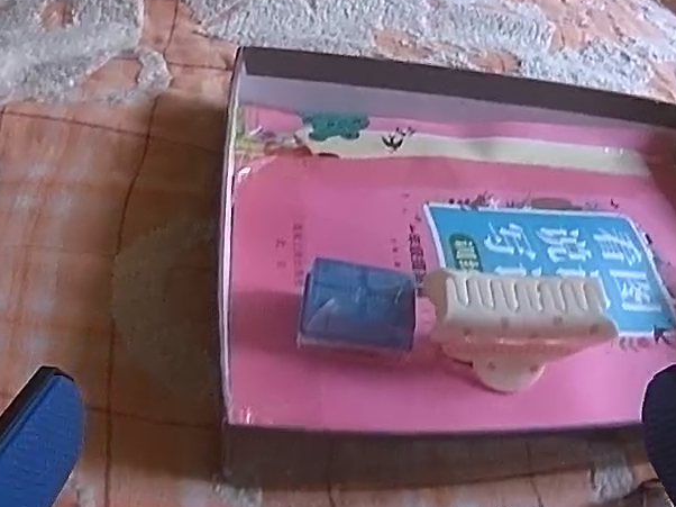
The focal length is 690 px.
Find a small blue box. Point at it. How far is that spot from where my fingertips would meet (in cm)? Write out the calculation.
Where the fingertips would meet: at (355, 367), depth ≈ 13.1 cm
Small blue box: at (356, 305), depth ≈ 25.5 cm
Forward = object depth - fingertip depth = 25.5 - 13.1 = 12.4 cm
Right of the fingertips ≈ 0.0 cm
Down from the fingertips ≈ 0.9 cm
Straight-line distance = sqrt(forward^2 + right^2 + down^2) = sqrt(12.4^2 + 0.0^2 + 0.9^2) = 12.4 cm
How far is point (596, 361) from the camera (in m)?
0.284
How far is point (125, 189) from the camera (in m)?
0.312
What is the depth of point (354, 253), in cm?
30.7
